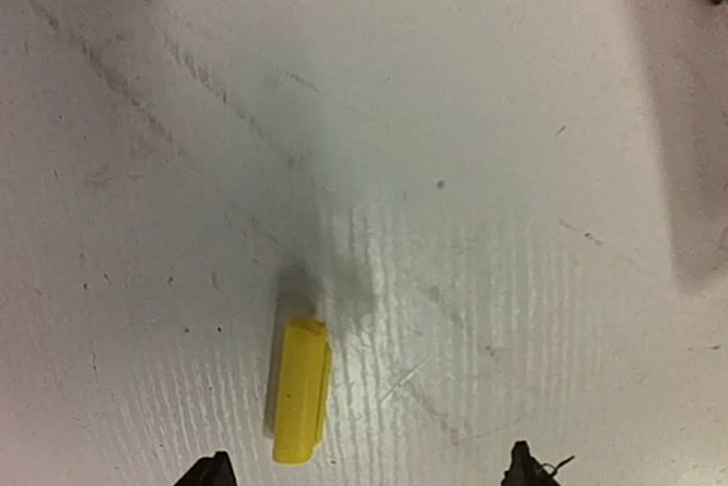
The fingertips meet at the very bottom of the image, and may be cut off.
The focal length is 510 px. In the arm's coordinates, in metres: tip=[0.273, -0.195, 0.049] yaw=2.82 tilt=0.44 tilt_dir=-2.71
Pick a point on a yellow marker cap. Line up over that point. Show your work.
Yellow marker cap: at (301, 390)
Spot straight below the gripper: (319, 383)
Gap right in the image ~ -0.005 m
Gap up in the image ~ -0.002 m
Image right, in the arm's axes = (cos(yaw), sin(yaw)) = (cos(2.82), sin(2.82)) = (-0.949, 0.316)
Image up, in the arm's axes = (-sin(yaw), cos(yaw)) = (-0.316, -0.949)
Move = gap right * image right + gap up * image up = -0.005 * (-0.949, 0.316) + (-0.002) * (-0.316, -0.949) = (0.005, 0.000) m
Target = tip + move = (0.273, -0.195) + (0.005, 0.000) = (0.278, -0.195) m
Distance to move = sqrt(0.005**2 + 0.000**2) = 0.005 m
Lined up already (within 0.02 m)? 0.005 < 0.02, so yes
